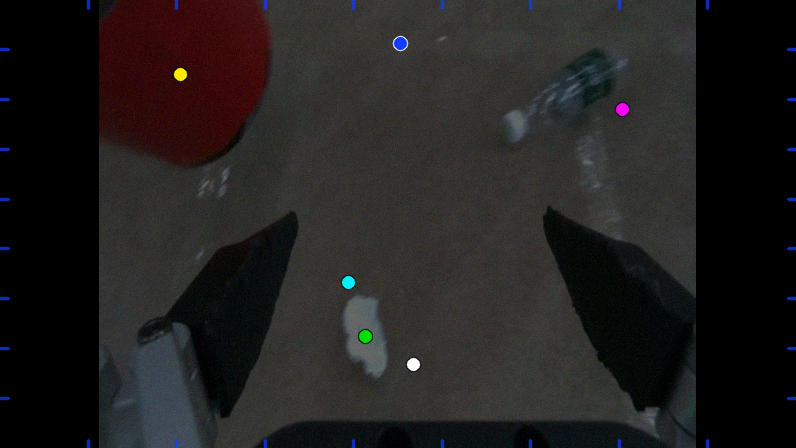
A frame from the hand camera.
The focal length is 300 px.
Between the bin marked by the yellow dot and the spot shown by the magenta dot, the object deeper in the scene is the spot shown by the magenta dot.
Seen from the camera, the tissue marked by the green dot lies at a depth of 334 mm.
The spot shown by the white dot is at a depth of 339 mm.
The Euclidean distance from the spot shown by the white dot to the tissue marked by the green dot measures 60 mm.
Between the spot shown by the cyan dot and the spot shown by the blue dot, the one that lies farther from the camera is the spot shown by the blue dot.
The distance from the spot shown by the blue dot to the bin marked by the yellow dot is 358 mm.
